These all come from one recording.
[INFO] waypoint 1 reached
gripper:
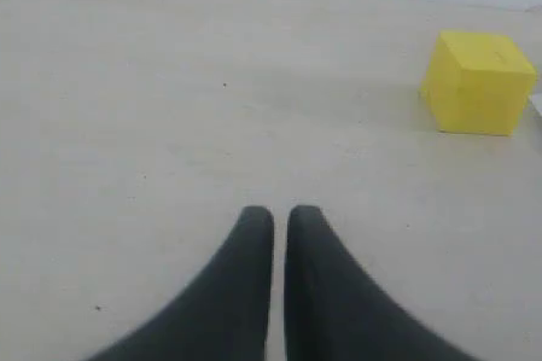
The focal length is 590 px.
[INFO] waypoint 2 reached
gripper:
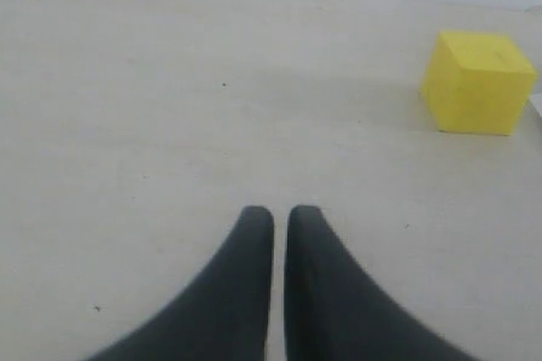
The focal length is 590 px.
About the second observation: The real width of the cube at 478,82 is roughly 8.8 centimetres.
